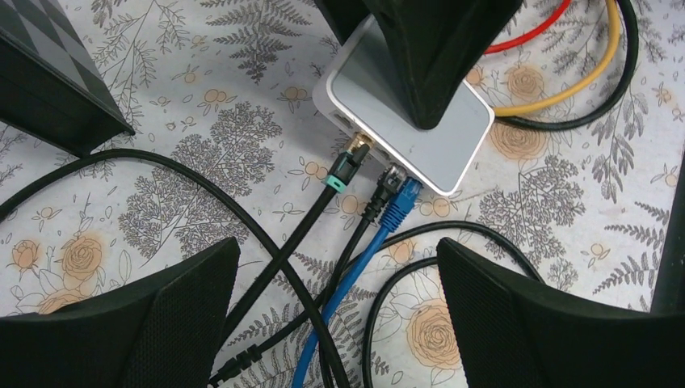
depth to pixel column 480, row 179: 9.3 in.
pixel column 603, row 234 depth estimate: 8.8 in.
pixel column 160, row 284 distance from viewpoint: 3.6 in.
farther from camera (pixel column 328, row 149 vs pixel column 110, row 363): Pixel column 328, row 149.
